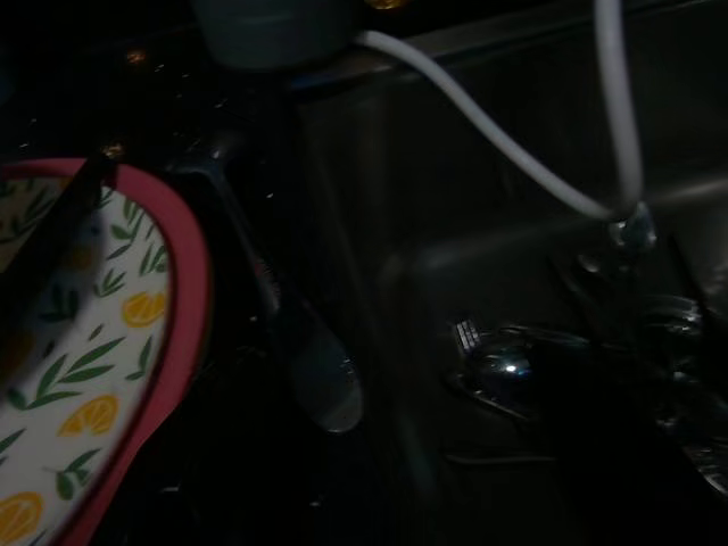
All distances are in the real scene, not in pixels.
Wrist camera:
1. how far between pixel (10, 340) and pixel (14, 503)
Approx. 2.2 inches
2. Pixel (615, 256) farther than pixel (10, 340) by?
Approx. 10.8 inches
3. Distance from pixel (703, 114) to pixel (615, 256)?
Approx. 5.8 inches
